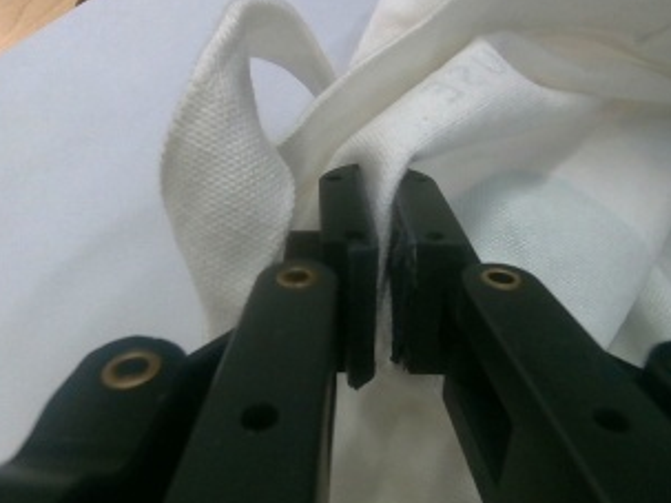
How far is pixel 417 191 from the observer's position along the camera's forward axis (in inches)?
4.11

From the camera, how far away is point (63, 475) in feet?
0.153

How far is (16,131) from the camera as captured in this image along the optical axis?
0.237 metres

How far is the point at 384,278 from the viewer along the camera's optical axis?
0.097 meters

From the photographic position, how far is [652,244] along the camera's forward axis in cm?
14.4

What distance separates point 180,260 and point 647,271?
16.8 cm

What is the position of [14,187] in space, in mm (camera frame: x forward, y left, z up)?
(219, 148, 30)

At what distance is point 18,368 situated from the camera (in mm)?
177

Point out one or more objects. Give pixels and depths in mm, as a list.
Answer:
- strap [224,154]: 101 mm

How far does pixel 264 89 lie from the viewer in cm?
25.4

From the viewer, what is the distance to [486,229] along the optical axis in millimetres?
128

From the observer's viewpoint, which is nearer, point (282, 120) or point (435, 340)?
point (435, 340)

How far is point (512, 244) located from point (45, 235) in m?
0.190

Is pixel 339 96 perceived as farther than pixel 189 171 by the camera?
Yes

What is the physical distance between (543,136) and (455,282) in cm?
8.6

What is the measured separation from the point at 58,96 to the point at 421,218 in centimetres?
23.7

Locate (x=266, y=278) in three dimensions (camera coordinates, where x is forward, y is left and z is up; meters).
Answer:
(0.080, 0.011, -0.004)

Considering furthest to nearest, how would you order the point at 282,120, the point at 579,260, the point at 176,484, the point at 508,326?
the point at 282,120 > the point at 579,260 > the point at 508,326 > the point at 176,484
